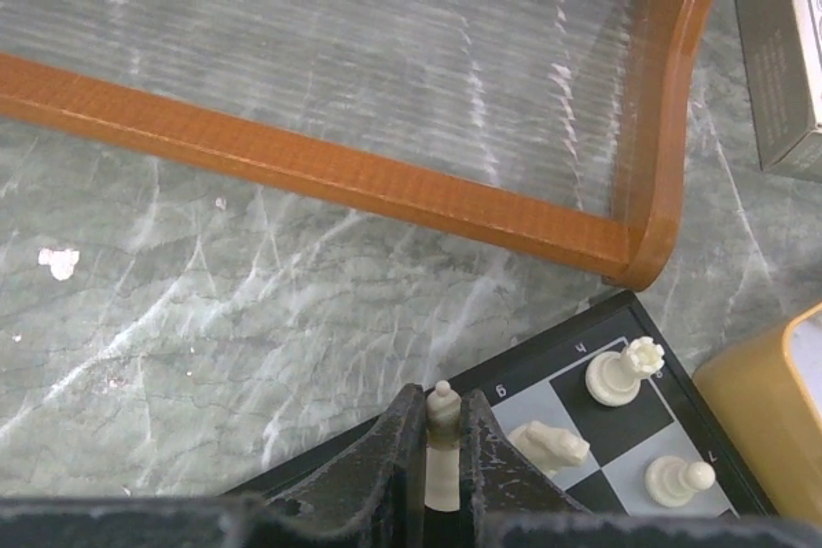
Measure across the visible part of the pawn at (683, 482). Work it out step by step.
Real span: about 2.0 cm
Edge pixels: (645, 482), (715, 482)
Span in the image = 715 - 645 = 70 px
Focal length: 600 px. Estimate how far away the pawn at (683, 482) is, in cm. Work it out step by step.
Distance = focal length * real span / span in the image = 600 * 2.0 / 70 = 17.1 cm
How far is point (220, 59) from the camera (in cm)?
22.8
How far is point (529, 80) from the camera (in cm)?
25.3
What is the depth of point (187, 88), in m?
0.221
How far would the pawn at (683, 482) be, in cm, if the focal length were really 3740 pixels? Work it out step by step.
Distance = focal length * real span / span in the image = 3740 * 2.0 / 70 = 106.9 cm
